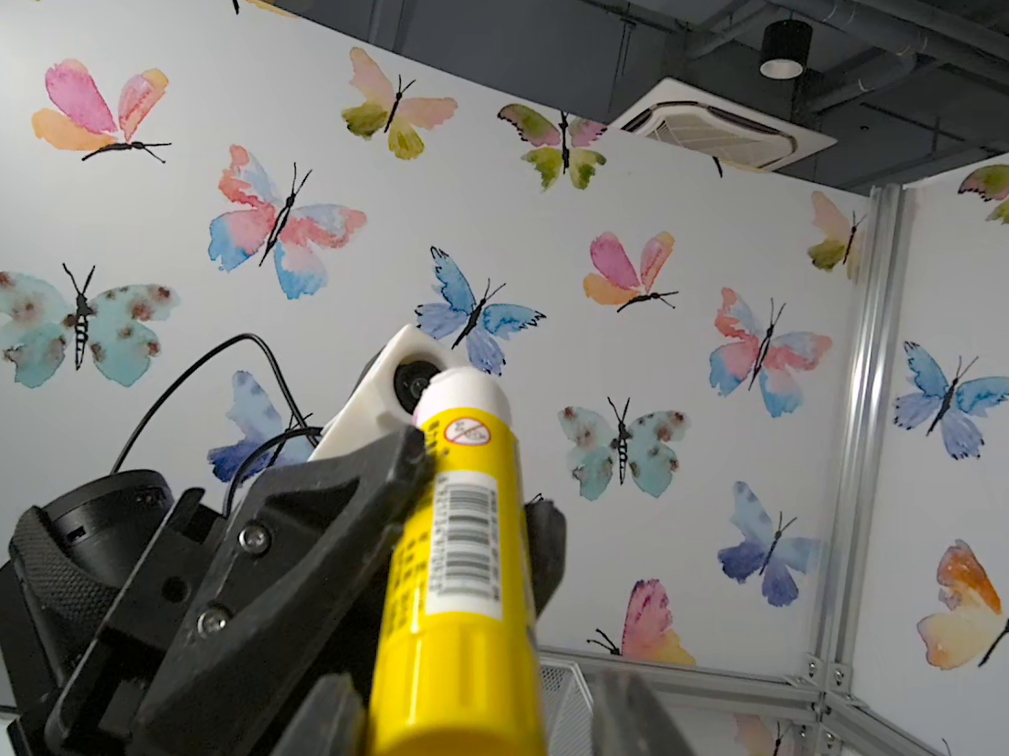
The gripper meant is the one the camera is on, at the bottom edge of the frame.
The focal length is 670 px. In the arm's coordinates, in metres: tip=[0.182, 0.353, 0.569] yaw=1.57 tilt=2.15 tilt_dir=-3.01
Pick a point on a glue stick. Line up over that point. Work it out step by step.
Glue stick: pixel (461, 679)
Where the gripper would land: (468, 721)
Offset right in the image ~ -0.002 m
Offset up in the image ~ -0.006 m, ignoring height (the point only appears above the landing spot because of the viewpoint)
Image right, in the arm's axes = (cos(yaw), sin(yaw)) = (cos(1.57), sin(1.57)) = (0.001, 1.000)
Image up, in the arm's axes = (-sin(yaw), cos(yaw)) = (-1.000, 0.001)
Move = offset right * image right + offset up * image up = -0.002 * (0.001, 1.000) + (-0.006) * (-1.000, 0.001) = (0.006, -0.002) m
Goal = tip + move = (0.182, 0.353) + (0.006, -0.002) = (0.188, 0.351) m
Distance to move = sqrt(0.006**2 + (-0.002)**2) = 0.006 m
Lined up before the move (within 0.02 m)? 0.006 < 0.02, so yes
